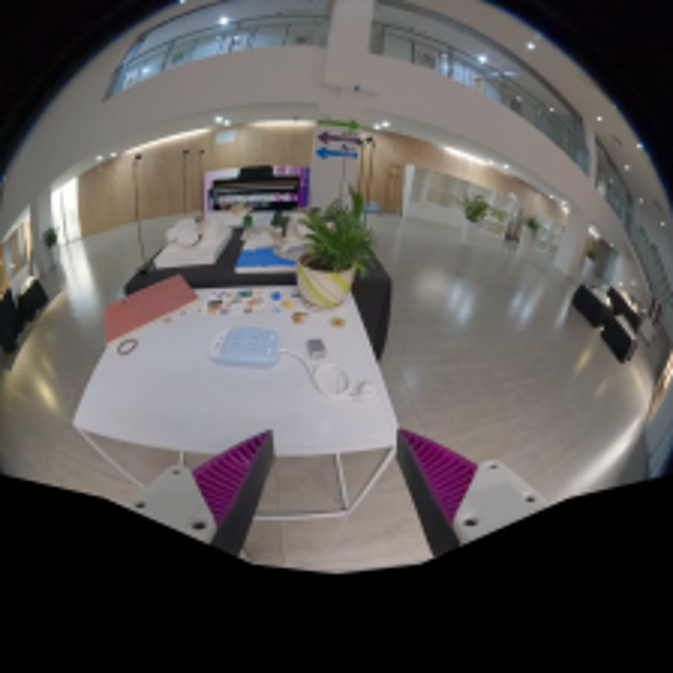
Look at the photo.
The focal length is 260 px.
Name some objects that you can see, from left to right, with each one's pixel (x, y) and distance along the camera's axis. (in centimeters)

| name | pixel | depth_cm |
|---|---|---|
| red folder | [154, 301] | 77.0 |
| small colorful sticker | [214, 307] | 79.3 |
| light blue power strip | [250, 347] | 62.2 |
| potted green plant | [341, 244] | 69.2 |
| potted green plant | [476, 208] | 420.1 |
| potted green plant | [530, 226] | 450.6 |

